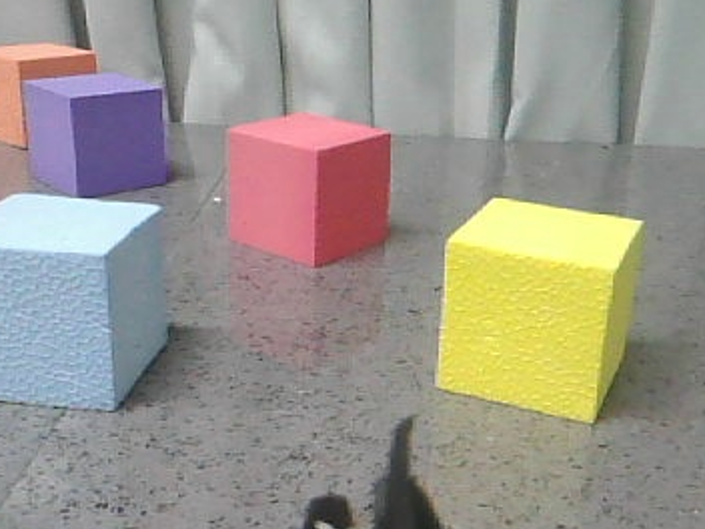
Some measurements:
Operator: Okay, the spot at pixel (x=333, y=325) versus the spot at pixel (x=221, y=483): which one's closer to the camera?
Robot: the spot at pixel (x=221, y=483)
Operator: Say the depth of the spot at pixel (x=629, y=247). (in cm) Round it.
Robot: roughly 36 cm
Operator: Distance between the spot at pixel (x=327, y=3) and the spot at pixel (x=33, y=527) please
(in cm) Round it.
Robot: roughly 54 cm
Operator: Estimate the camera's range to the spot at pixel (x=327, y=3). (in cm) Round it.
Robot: roughly 74 cm
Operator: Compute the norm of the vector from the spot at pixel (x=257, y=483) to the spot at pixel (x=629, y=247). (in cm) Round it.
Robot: roughly 16 cm
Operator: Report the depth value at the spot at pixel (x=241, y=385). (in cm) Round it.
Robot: roughly 37 cm
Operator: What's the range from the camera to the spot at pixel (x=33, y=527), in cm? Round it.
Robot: roughly 28 cm
